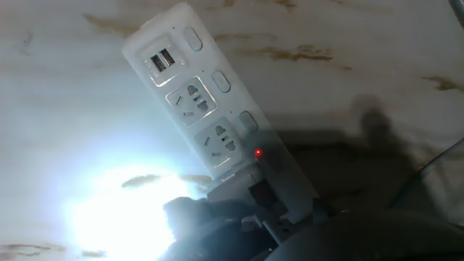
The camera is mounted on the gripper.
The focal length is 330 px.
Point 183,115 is three centimetres above the tabletop.
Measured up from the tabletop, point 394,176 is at zero centimetres.
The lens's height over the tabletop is thirty-one centimetres.
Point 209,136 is three centimetres above the tabletop.
